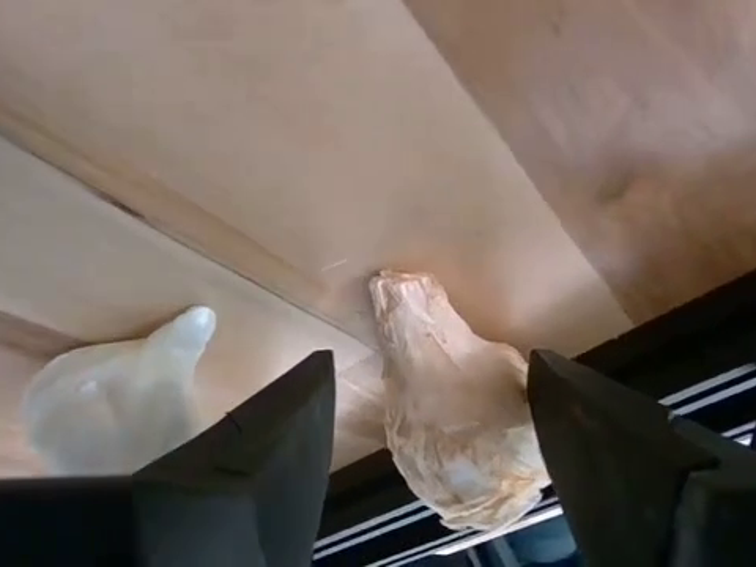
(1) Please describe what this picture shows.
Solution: The picture shows a dark two-fingered gripper around a papery, bulb-shaped object, with a smooth whitish bulb-shaped object to the left and a light wooden surface behind them.
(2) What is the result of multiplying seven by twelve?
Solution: Eighty-four
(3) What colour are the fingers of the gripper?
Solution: The gripper's fingers are black.
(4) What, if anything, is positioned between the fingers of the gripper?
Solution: A rounded object with a narrow neck and papery skin, resembling a garlic bulb, is between the gripper's fingers.
